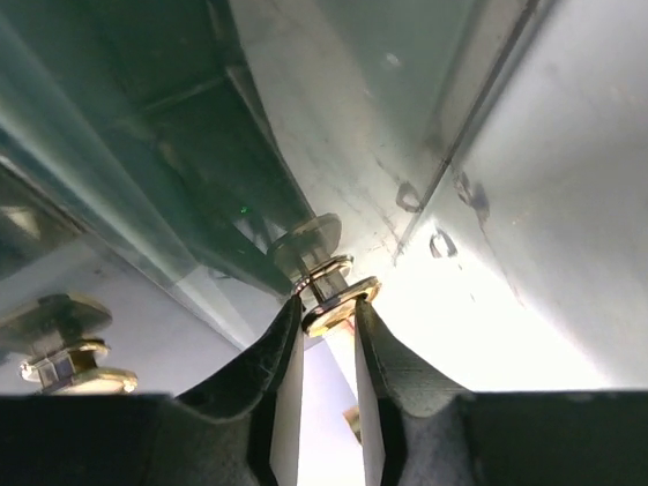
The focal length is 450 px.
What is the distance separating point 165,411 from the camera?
1.31 inches

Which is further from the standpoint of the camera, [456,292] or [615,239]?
[456,292]

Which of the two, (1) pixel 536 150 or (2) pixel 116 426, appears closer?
(2) pixel 116 426

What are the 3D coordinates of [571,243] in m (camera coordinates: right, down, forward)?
(0.055, 0.000, 0.098)

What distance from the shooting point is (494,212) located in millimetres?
120

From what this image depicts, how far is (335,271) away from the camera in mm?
151

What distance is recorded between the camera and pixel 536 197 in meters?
0.102

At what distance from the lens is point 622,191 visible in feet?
0.261

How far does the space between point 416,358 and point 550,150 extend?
0.051m

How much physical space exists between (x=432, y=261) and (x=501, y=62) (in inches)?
3.68

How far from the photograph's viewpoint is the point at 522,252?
117mm

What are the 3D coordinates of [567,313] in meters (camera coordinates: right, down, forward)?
(0.061, 0.018, 0.111)

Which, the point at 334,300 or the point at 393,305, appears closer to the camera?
the point at 334,300

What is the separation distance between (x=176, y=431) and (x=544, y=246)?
99 mm

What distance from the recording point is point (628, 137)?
0.074 m

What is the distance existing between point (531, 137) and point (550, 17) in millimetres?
25

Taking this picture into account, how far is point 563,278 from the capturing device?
0.349 ft

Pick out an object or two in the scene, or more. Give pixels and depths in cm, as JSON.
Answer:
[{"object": "gold drawer handle", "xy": [342, 297], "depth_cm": 14.1}]
